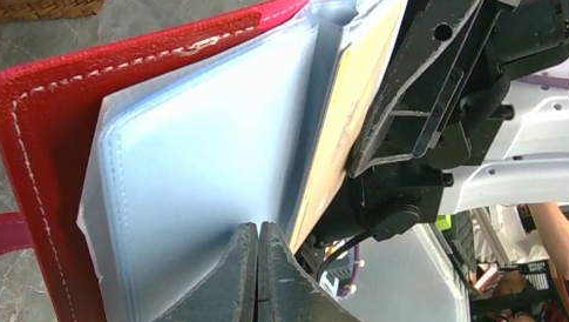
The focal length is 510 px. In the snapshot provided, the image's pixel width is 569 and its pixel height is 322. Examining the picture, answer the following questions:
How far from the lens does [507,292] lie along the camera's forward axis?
3.432 metres

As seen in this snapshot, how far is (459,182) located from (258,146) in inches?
13.51

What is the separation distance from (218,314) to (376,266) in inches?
23.89

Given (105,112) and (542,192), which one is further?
(542,192)

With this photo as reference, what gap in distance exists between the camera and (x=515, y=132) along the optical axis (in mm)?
388

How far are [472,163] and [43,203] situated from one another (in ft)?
1.200

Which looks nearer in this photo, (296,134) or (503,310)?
(296,134)

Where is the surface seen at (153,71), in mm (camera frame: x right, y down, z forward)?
(-26, -18, 99)

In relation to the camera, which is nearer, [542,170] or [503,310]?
[542,170]

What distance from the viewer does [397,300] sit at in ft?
2.270

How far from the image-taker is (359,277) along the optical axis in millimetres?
608

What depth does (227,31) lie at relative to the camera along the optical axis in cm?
11.3

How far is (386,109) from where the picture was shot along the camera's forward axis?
21.8 cm

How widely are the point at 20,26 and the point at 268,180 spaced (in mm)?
241

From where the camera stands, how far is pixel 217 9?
1.739ft

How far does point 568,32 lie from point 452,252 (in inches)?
30.18

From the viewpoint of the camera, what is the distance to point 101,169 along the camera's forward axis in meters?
0.089

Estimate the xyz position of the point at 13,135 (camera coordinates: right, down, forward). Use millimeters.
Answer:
(-45, -4, 82)

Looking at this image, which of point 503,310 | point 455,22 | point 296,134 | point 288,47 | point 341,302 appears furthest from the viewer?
point 503,310

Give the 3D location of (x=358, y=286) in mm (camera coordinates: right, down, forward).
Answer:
(87, 148, 602)

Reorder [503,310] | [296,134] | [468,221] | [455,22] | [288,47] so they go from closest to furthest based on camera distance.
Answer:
1. [288,47]
2. [296,134]
3. [455,22]
4. [468,221]
5. [503,310]

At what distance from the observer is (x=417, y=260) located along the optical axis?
2.694 ft

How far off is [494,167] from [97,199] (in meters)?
0.411
